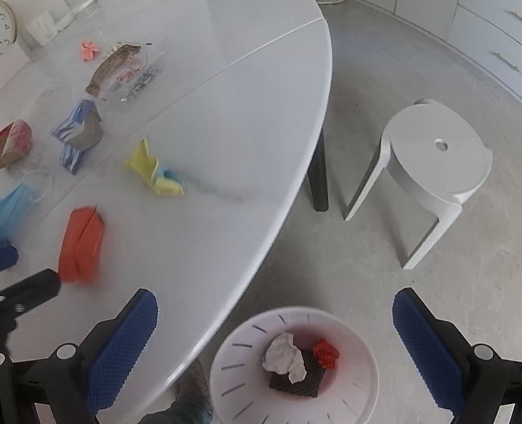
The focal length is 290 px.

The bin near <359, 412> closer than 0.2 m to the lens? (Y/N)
N.

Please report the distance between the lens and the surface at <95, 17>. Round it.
It's roughly 0.51 m from the lens.

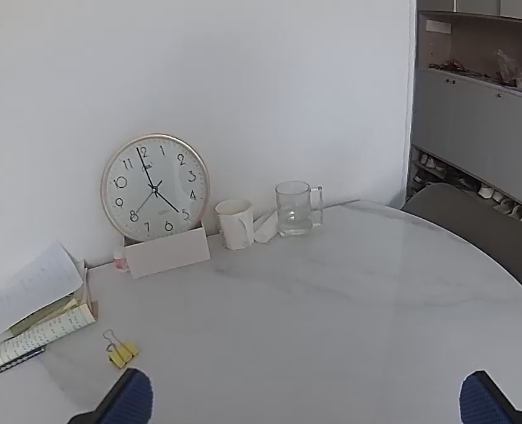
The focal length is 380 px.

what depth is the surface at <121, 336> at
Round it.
0.66 m, roughly.

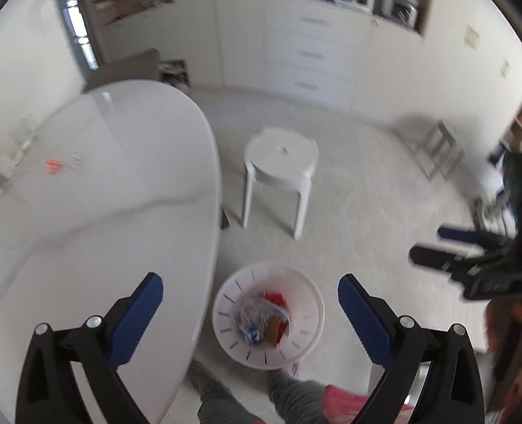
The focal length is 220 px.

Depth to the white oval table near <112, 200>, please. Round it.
Estimated at 0.31 m.

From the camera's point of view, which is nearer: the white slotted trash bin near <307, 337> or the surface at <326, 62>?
The white slotted trash bin near <307, 337>, by the look of it.

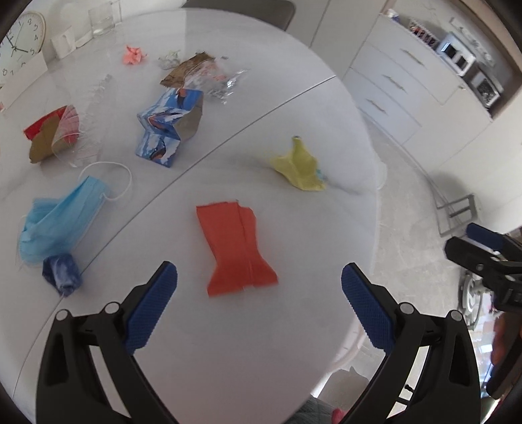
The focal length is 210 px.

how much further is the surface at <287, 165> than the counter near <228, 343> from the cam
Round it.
Roughly 0.05 m.

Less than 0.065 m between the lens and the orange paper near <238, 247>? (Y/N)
N.

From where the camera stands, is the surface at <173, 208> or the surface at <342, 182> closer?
Going with the surface at <173, 208>.

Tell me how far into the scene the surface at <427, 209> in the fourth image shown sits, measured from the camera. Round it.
About 1.32 m from the camera.

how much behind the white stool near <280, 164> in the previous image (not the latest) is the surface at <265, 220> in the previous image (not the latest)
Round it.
0.37 m more distance.

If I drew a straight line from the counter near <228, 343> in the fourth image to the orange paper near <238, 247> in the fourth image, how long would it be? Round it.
0.08 m or so.

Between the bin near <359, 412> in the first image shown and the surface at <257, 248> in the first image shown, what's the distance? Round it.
0.34 m

